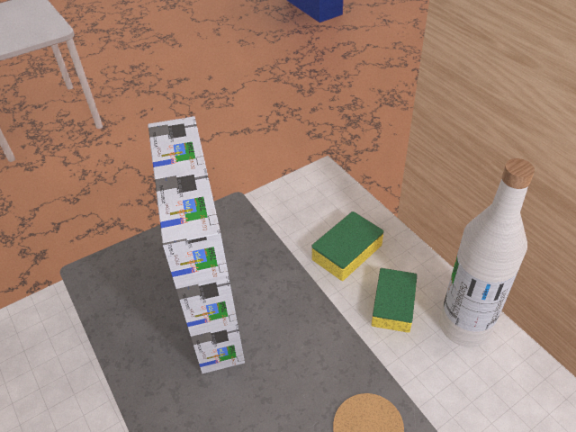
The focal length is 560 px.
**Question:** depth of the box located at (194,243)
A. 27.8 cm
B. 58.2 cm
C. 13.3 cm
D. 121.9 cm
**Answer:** B.

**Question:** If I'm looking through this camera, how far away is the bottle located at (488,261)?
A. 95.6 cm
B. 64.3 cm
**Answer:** B.

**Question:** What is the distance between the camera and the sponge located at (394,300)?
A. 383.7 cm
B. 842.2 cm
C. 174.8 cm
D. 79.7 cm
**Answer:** D.

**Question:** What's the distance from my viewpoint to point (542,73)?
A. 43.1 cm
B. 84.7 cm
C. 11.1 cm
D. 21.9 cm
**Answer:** B.

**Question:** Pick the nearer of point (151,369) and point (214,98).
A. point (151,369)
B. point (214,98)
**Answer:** A.

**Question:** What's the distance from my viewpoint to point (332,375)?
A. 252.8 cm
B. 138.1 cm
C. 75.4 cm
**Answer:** C.

